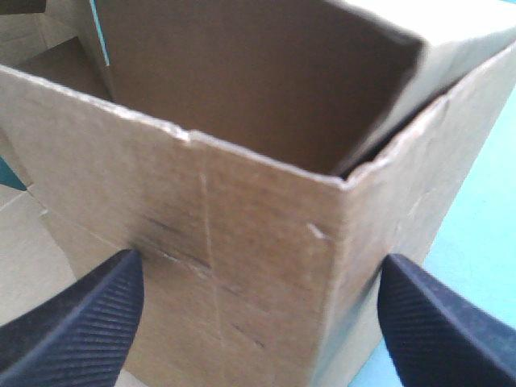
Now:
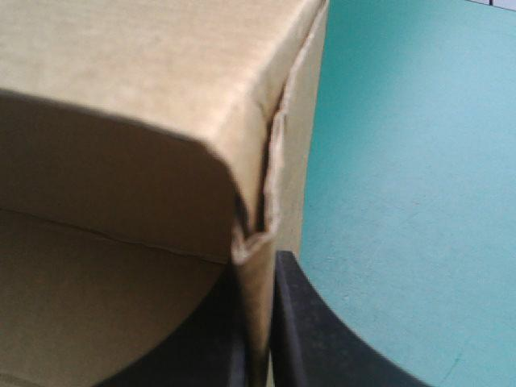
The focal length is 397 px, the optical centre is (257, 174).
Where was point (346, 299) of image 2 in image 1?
hidden
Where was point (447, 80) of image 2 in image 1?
out of view
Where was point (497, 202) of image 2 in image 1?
out of view
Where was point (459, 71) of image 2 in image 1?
out of view
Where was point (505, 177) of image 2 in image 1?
out of view
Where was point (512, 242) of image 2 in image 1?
out of view
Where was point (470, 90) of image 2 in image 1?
out of view
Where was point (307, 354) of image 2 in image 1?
on the gripper
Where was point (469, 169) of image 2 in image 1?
out of view
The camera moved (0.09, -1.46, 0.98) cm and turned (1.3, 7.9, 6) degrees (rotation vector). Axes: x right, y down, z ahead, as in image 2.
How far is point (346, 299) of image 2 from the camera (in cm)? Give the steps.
In image 1: hidden, so can't triangulate
Estimated depth ≈ 25.3 cm
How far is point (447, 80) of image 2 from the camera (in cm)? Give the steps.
In image 1: out of view, so can't triangulate
Estimated depth ≈ 37.8 cm
